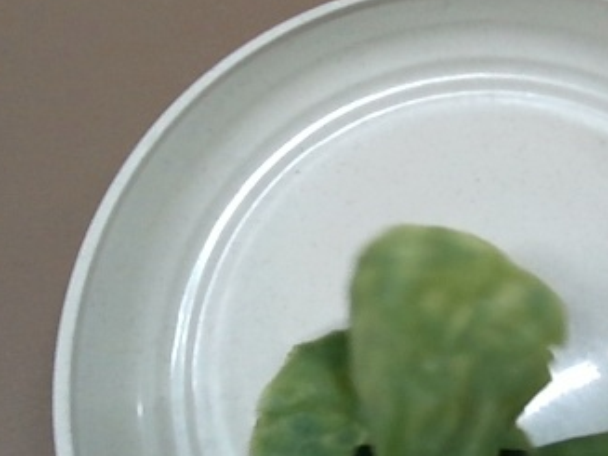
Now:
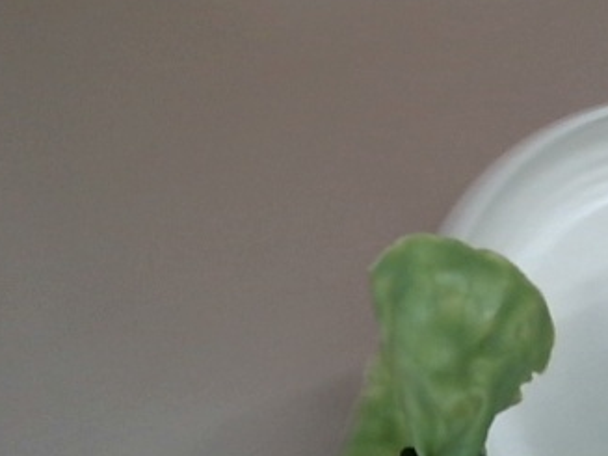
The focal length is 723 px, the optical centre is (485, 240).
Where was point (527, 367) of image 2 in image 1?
moved
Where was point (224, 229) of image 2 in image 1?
out of view
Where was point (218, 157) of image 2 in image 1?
out of view
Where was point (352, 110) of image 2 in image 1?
out of view
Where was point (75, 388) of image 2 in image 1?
out of view
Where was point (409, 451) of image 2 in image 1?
on the gripper
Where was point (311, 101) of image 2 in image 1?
out of view
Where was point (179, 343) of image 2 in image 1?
out of view
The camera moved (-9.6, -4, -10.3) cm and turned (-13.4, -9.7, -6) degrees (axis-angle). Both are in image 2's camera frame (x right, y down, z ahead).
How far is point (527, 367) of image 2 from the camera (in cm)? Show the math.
Same point in image 1: it moved, so can't triangulate
Estimated depth ≈ 14.4 cm
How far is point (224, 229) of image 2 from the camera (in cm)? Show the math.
Same point in image 1: out of view, so can't triangulate
Estimated depth ≈ 29.5 cm
